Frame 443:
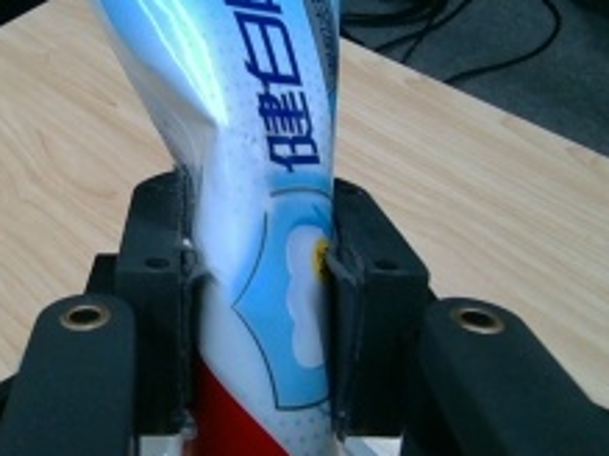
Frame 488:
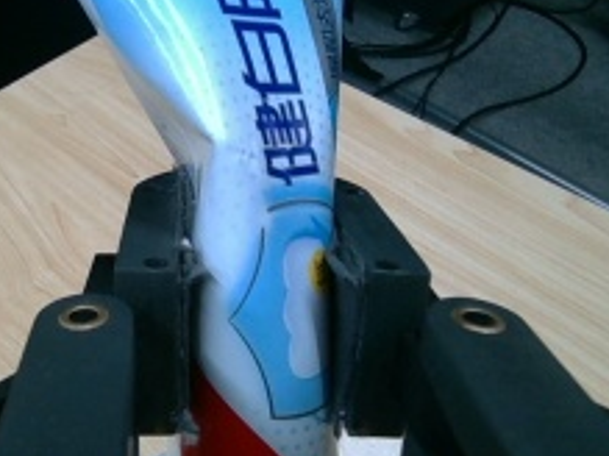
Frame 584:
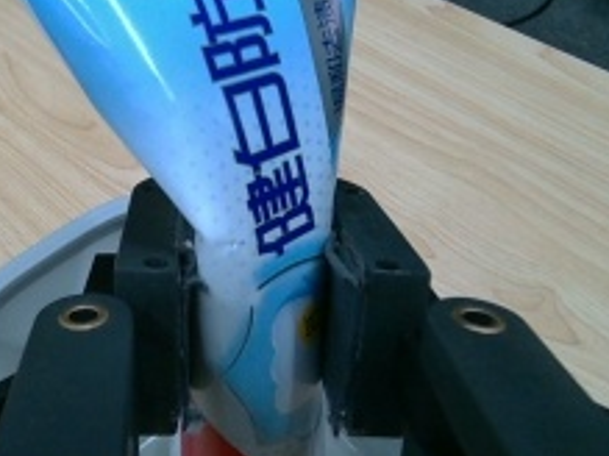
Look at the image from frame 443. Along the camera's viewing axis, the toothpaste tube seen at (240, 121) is 8.4 cm out.
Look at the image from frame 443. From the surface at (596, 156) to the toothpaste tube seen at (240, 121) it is 39.3 cm.
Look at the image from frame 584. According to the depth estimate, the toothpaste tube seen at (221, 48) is 7.5 cm from the camera.
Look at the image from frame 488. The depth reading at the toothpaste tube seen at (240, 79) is 8.4 cm.
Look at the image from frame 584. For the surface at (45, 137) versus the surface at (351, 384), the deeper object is the surface at (45, 137).
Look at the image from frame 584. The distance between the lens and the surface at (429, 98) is 36.1 cm.
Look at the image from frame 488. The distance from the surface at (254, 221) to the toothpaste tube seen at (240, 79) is 2.0 cm.
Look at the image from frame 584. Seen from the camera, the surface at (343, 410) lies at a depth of 8.6 cm.
